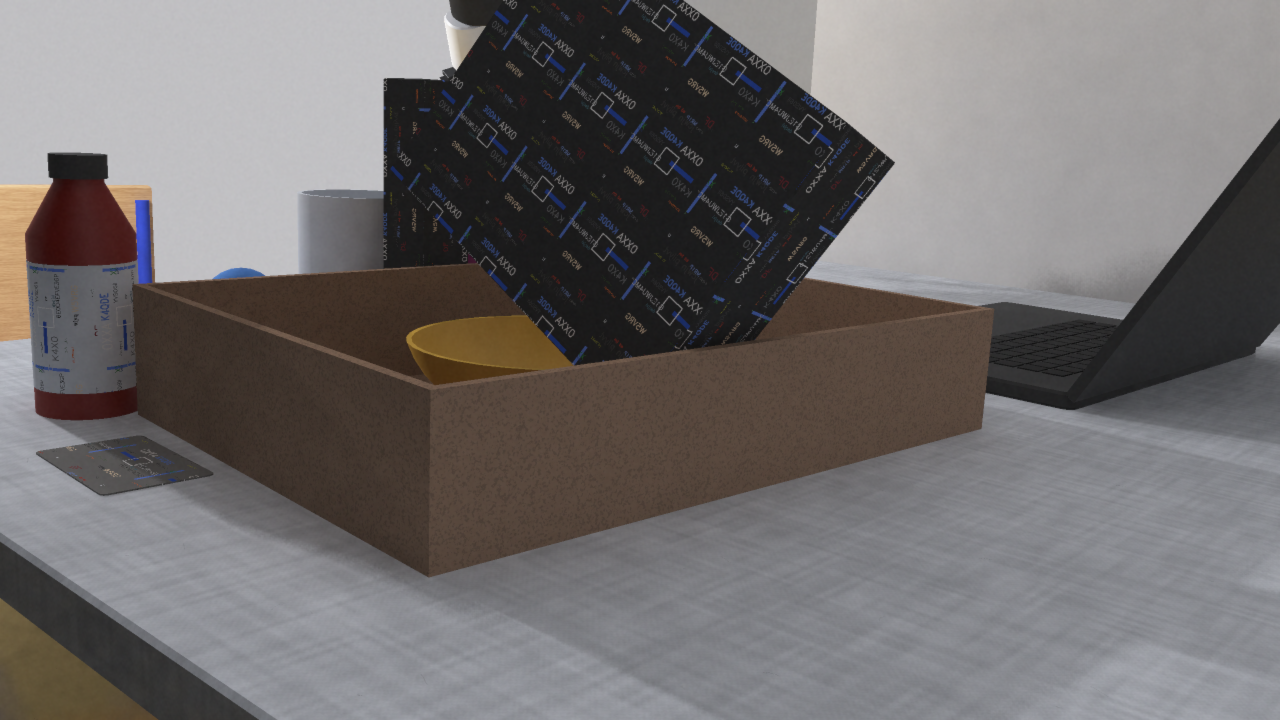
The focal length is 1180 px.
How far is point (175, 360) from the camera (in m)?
0.624
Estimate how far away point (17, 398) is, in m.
0.696
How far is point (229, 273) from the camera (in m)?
0.857
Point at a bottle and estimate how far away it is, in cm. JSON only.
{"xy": [81, 294], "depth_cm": 64.3}
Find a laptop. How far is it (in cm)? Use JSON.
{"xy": [1171, 319], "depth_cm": 79.3}
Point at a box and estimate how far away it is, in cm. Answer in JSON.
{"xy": [635, 175], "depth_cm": 57.2}
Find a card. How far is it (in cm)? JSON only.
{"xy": [123, 465], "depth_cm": 57.8}
